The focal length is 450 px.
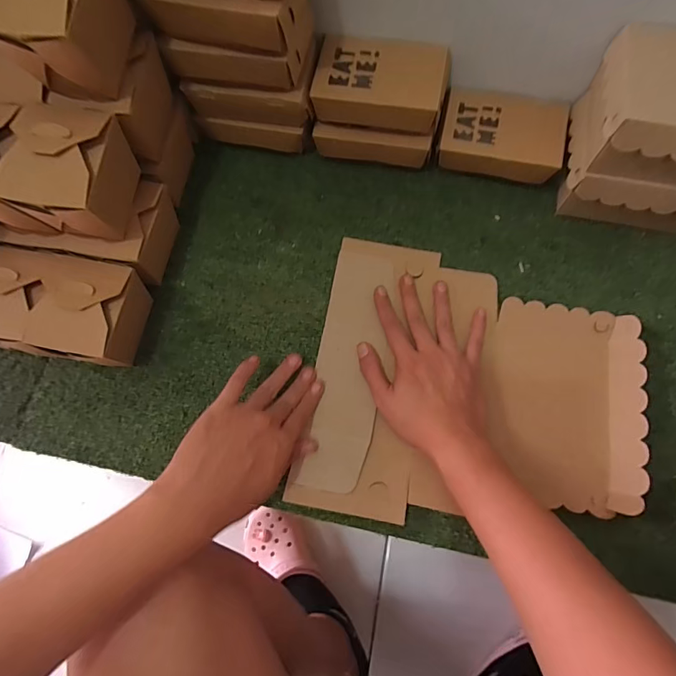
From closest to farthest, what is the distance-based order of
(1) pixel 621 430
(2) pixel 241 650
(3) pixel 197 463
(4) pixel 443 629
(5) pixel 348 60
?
(3) pixel 197 463, (2) pixel 241 650, (1) pixel 621 430, (5) pixel 348 60, (4) pixel 443 629

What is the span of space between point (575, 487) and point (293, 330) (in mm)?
337

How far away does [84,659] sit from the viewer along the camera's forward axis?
345 millimetres

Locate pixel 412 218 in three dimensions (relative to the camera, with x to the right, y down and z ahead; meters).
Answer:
(0.094, -0.150, 0.565)

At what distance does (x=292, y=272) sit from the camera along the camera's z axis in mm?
547

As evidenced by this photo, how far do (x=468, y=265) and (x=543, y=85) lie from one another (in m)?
0.237

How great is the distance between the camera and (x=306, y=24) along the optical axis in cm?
48.4

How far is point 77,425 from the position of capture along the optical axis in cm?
49.2

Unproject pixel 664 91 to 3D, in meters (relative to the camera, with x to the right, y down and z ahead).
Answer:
(0.303, -0.228, 0.417)

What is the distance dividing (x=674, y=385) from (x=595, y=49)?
1.297ft

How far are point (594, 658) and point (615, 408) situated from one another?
0.256 meters

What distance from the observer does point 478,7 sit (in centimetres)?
57.1

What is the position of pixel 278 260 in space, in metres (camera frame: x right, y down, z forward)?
(-0.073, -0.096, 0.554)

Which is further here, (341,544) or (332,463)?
(341,544)

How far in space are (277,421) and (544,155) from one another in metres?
0.437

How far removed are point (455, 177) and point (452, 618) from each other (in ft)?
2.338

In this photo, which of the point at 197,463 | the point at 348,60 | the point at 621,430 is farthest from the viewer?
the point at 348,60

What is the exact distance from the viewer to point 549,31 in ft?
1.792

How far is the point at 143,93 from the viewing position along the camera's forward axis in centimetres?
44.7

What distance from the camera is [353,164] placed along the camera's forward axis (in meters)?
0.592

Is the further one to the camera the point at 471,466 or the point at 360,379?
the point at 360,379

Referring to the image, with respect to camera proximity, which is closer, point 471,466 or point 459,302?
point 471,466

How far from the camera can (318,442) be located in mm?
471
